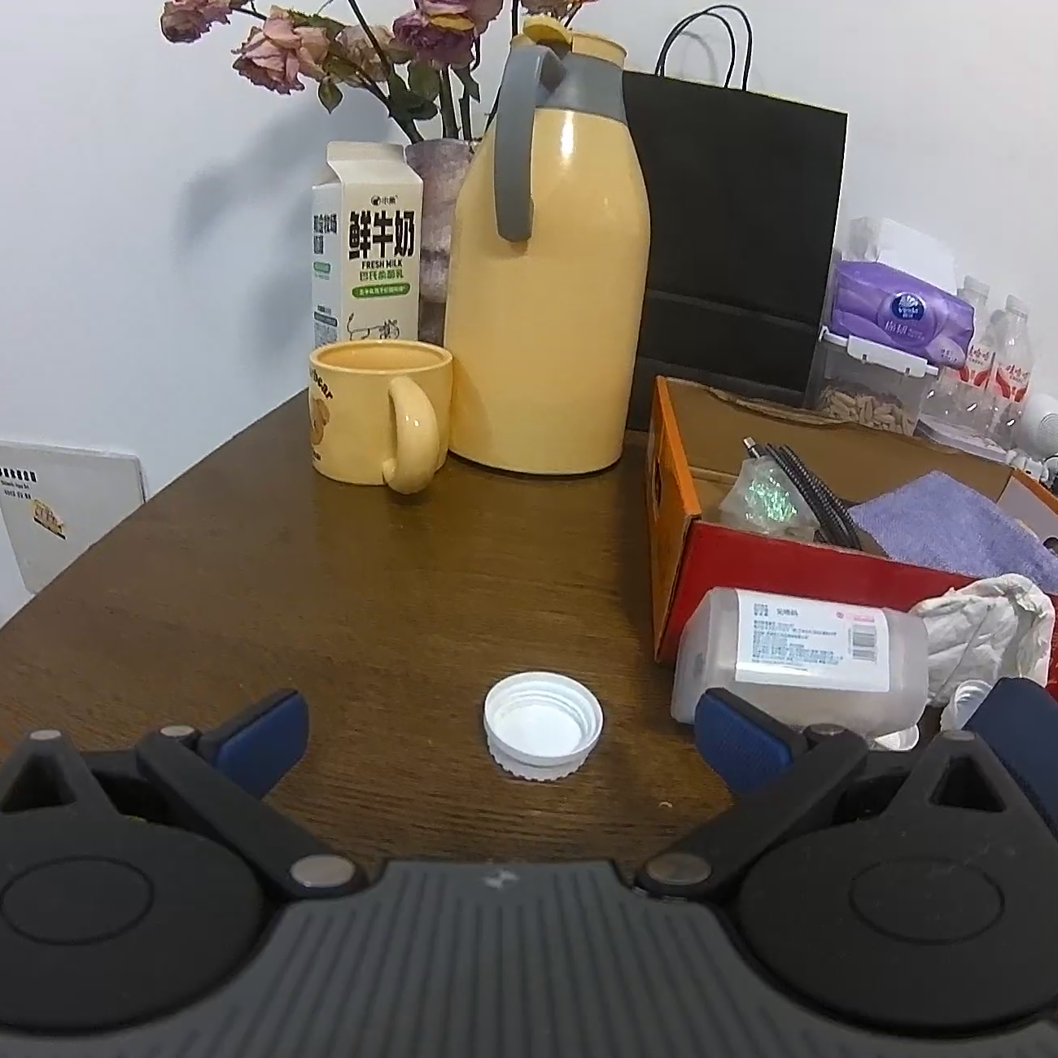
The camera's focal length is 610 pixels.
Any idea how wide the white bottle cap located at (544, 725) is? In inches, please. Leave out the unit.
1.6
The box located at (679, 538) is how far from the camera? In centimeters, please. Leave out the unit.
23.2
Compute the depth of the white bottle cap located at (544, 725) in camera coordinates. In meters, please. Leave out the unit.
0.196
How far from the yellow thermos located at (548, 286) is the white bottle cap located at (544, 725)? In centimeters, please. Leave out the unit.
26.7
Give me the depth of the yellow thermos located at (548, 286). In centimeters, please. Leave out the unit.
35.0
